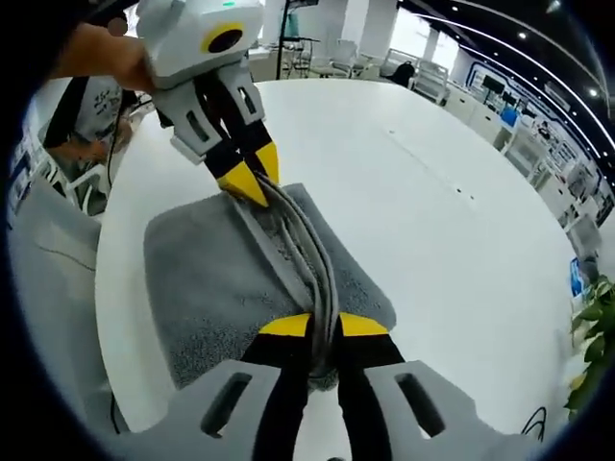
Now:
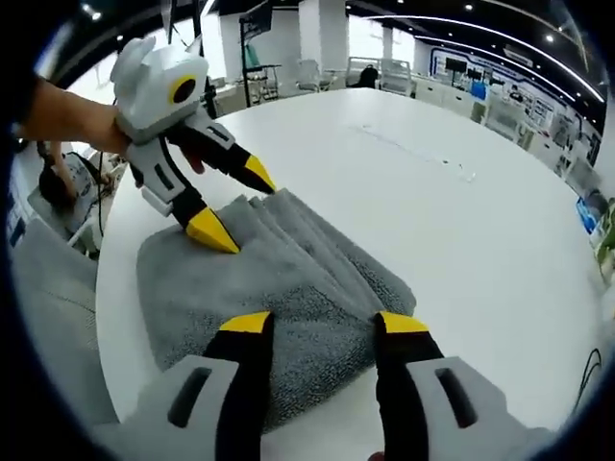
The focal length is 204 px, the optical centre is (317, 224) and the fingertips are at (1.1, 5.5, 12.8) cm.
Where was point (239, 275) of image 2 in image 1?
[241, 268]
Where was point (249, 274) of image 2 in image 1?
[249, 268]
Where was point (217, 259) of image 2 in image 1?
[226, 251]
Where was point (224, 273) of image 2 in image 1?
[228, 265]
